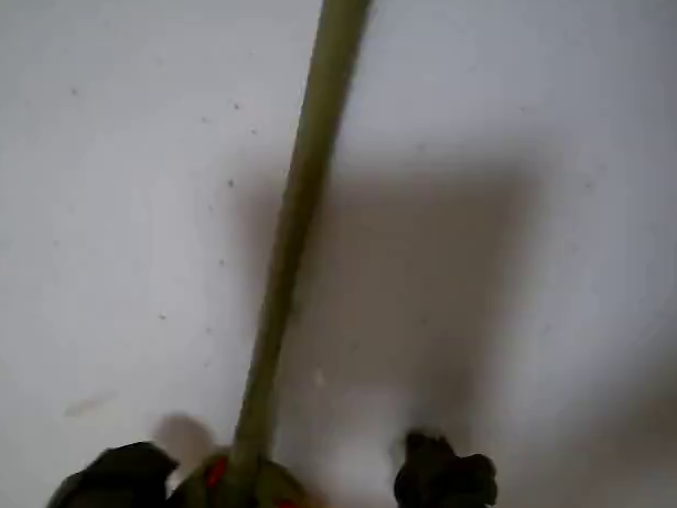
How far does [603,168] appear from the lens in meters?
0.08

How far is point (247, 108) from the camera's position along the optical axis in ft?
0.26

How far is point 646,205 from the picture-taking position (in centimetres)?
8.6

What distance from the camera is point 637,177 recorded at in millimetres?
83

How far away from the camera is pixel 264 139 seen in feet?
0.27

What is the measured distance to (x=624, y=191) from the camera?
85 mm

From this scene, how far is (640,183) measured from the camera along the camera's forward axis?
0.274ft

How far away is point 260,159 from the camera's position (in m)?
0.08

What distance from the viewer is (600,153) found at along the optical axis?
0.08 meters
